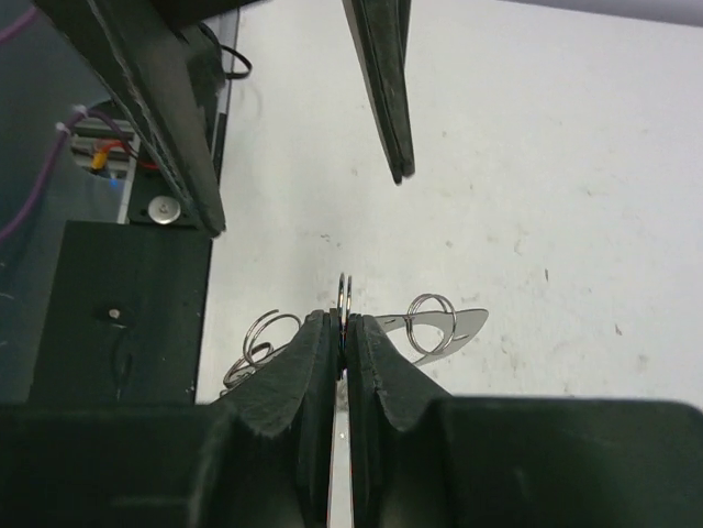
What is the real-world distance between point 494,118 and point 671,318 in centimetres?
29.8

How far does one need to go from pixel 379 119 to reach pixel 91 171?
42.9 centimetres

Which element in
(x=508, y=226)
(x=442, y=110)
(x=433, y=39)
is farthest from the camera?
(x=433, y=39)

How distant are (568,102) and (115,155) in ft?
1.741

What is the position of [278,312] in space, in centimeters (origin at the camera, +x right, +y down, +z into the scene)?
(-6.8, 4.6, 44.7)

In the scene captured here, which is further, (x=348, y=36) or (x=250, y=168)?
(x=348, y=36)

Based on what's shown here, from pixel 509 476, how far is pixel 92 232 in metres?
0.484

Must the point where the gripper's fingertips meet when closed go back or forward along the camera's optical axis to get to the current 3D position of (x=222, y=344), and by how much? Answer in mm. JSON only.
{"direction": "forward", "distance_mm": 280}

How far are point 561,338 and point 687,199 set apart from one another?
0.263m

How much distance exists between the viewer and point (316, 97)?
53.9 cm

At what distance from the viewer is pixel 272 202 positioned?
48.5cm

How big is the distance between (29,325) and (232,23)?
391 mm

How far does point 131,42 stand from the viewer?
4.50 inches

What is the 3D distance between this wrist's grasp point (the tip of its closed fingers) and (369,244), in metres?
0.339

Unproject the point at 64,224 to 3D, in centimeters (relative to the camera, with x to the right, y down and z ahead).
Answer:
(-26.8, -3.6, 44.2)

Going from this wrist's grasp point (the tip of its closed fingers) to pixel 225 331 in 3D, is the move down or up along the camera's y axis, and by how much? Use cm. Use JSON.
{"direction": "down", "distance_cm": 4.3}

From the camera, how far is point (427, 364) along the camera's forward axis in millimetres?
453

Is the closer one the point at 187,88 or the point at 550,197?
the point at 187,88

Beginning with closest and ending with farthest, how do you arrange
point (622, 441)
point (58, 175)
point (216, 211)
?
point (622, 441) < point (216, 211) < point (58, 175)

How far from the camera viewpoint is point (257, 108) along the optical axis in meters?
0.522

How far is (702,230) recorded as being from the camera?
56.2cm

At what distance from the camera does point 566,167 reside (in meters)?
0.561

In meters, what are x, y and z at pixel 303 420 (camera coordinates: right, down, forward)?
(-0.008, 0.025, 0.075)

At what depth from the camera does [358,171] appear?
51.5 centimetres

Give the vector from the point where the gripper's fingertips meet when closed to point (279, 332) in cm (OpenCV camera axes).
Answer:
(-6.3, 4.5, 29.2)

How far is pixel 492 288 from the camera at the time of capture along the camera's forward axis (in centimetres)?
49.2

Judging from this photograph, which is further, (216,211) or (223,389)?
(223,389)
